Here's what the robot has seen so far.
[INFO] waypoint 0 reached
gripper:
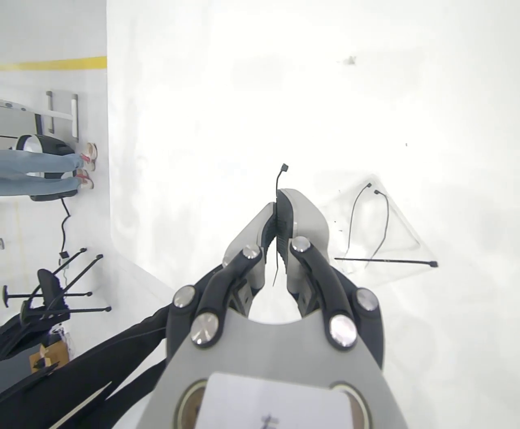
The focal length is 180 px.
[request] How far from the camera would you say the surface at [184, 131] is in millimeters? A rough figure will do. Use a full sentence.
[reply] From where the picture was taken, the surface at [184, 131] is about 314mm away.
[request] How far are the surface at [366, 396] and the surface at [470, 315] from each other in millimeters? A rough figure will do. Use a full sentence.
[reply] Measured point to point, the surface at [366, 396] and the surface at [470, 315] are 210mm apart.
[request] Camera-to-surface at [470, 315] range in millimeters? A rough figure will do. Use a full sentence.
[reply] The surface at [470, 315] has a depth from the camera of 168mm.
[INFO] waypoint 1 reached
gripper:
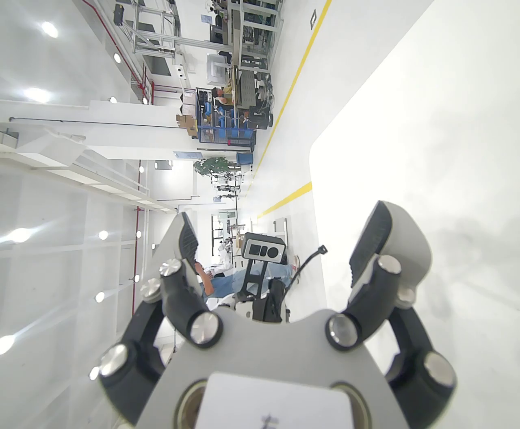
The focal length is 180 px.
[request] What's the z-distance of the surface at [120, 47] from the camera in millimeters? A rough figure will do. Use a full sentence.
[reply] By my estimate, the surface at [120, 47] is 5260mm from the camera.
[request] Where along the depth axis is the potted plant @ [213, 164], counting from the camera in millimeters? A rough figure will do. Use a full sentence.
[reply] The camera sees the potted plant @ [213, 164] at a depth of 5159mm.
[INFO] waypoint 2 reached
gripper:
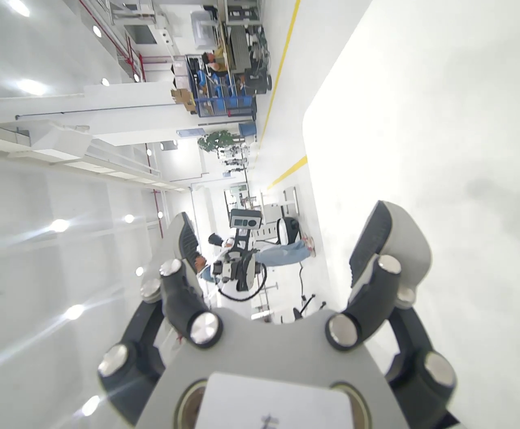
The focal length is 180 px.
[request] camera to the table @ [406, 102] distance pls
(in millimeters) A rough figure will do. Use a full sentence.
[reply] From the lens, the table @ [406, 102] is about 239mm away.
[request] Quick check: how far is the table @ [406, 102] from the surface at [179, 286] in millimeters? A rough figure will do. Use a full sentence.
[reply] The vector from the table @ [406, 102] to the surface at [179, 286] has a length of 315mm.
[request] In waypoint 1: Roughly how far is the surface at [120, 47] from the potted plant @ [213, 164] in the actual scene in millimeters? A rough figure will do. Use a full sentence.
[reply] The straight-line distance between the surface at [120, 47] and the potted plant @ [213, 164] is 4396mm.
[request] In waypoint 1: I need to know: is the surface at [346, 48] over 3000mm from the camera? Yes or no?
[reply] No.
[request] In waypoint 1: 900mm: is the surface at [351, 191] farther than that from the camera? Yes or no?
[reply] No.
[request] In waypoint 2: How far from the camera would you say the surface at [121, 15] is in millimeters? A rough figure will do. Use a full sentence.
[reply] The distance between the lens and the surface at [121, 15] is 2839mm.
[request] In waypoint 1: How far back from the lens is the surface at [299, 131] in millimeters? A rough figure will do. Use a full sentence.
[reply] The depth at the surface at [299, 131] is 2312mm.
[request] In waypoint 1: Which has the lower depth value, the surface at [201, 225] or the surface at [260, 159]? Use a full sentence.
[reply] Comparing the surface at [201, 225] with the surface at [260, 159], the nearer to the camera is the surface at [260, 159].
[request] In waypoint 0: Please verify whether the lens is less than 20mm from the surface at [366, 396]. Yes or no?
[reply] No.
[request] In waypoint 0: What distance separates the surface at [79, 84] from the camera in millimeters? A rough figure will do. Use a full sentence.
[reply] From where the picture was taken, the surface at [79, 84] is about 1850mm away.
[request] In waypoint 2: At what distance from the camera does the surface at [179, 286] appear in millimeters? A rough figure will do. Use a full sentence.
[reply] From the lens, the surface at [179, 286] is about 72mm away.
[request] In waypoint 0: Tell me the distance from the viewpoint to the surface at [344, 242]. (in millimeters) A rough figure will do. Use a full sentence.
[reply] From where the picture was taken, the surface at [344, 242] is about 213mm away.
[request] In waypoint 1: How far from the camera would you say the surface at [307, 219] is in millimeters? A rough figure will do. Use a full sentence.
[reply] The picture puts the surface at [307, 219] at a depth of 2199mm.
